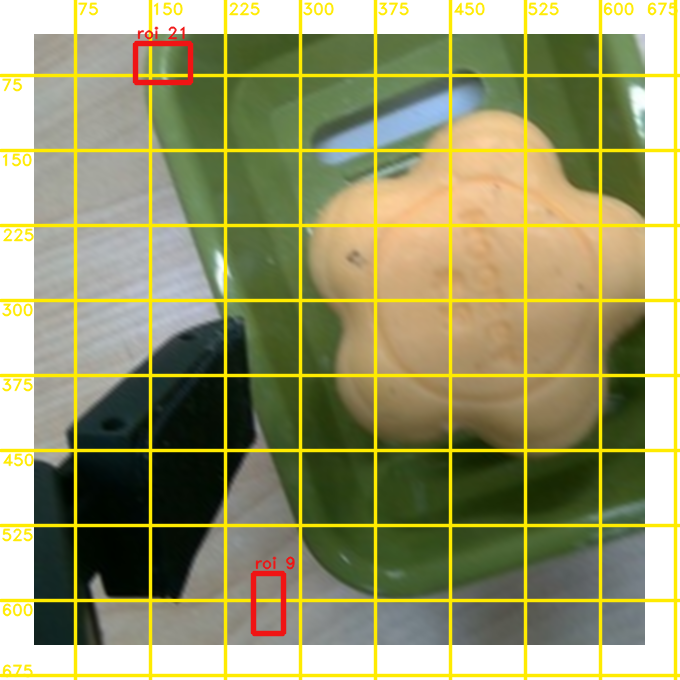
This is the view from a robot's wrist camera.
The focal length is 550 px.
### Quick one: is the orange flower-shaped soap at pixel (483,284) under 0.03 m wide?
No

